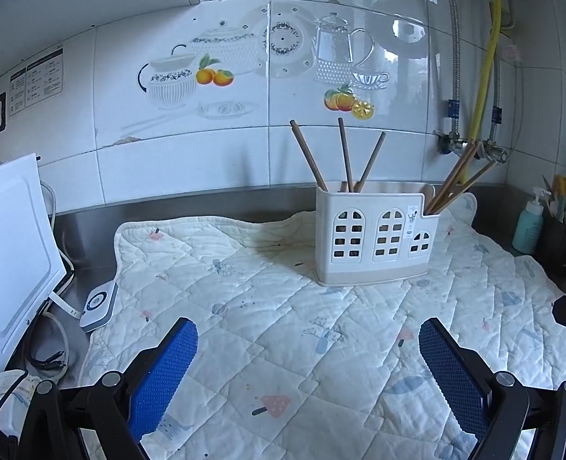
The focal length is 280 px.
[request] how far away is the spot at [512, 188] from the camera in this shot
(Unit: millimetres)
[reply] Approx. 547 millimetres
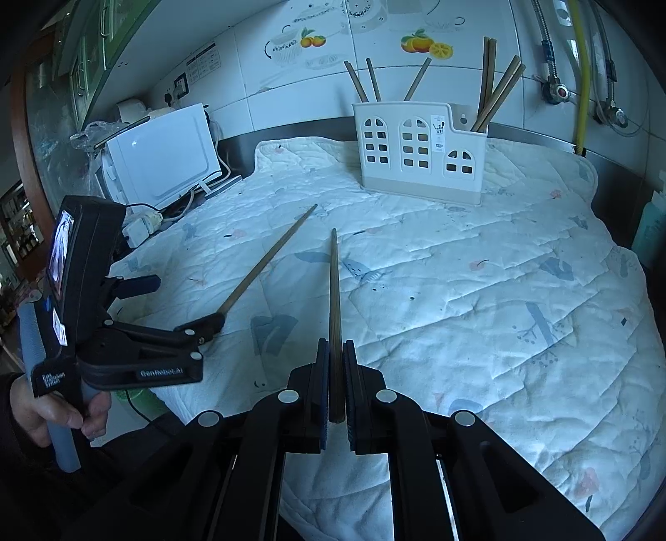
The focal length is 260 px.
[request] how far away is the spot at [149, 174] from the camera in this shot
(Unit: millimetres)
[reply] Approx. 467 millimetres
